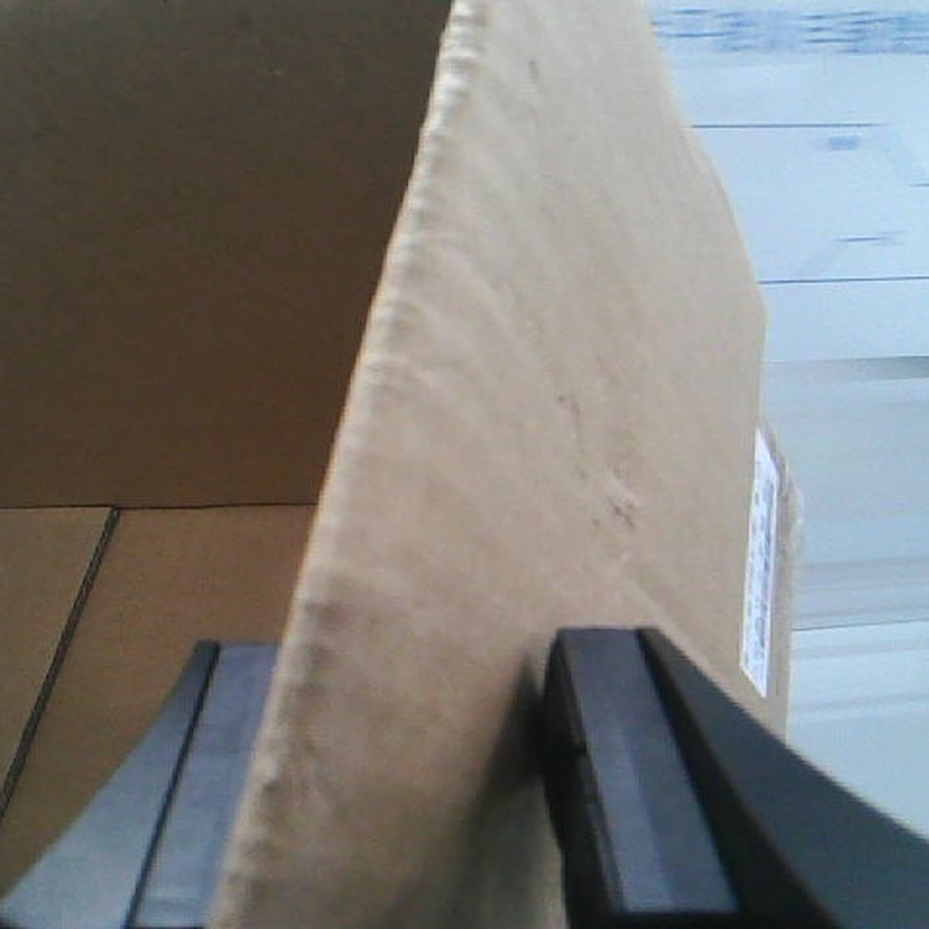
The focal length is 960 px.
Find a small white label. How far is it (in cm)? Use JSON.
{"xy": [759, 569], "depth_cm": 23.4}
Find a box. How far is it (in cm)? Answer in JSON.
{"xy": [175, 256], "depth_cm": 29.0}
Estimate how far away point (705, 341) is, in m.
0.191
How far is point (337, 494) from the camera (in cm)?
8.4
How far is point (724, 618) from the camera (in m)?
0.202
